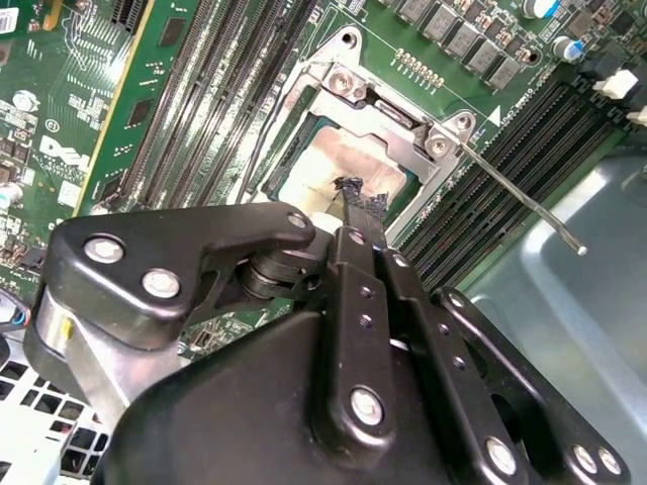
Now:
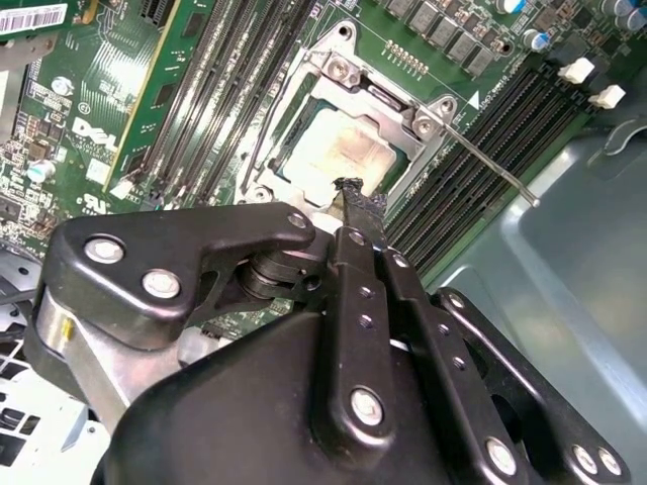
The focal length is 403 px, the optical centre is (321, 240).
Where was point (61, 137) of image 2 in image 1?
[27, 158]
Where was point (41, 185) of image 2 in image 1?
[8, 210]
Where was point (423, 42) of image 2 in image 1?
[438, 51]
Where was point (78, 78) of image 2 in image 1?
[44, 91]
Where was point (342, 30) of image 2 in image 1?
[345, 38]
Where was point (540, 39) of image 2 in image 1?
[574, 48]
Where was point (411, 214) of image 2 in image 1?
[422, 241]
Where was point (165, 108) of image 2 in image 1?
[143, 127]
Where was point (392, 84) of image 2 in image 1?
[403, 98]
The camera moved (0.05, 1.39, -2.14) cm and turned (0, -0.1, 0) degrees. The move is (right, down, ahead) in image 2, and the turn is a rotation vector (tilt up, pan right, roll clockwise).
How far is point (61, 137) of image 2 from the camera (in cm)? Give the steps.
Same point in image 1: (27, 158)
Lens distortion: small
With the camera's turn undone = (27, 158) rotated by (0, 0.1, 0) degrees = (28, 158)
Parallax in x = 28 - 61 = -33 px
Pixels from centre = 28 - 321 = -293 px
Depth = (focal length · move right - pixels from centre · move ahead) / parallax = (403 · 0.05 - (-293) · (-2.14)) / (-33) = (20.15 - 627.02) / (-33) = -606.87 / (-33) = 18.4 cm
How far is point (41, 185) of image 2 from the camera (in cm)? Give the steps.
Same point in image 1: (8, 210)
Lens distortion: small
With the camera's turn undone = (8, 210) rotated by (0, 0.1, 0) degrees = (9, 210)
Parallax in x = 9 - 41 = -32 px
Pixels from centre = 9 - 321 = -312 px
Depth = (focal length · move right - pixels from centre · move ahead) / parallax = (403 · 0.05 - (-312) · (-2.14)) / (-32) = (20.15 - 667.68) / (-32) = -647.53 / (-32) = 20.2 cm
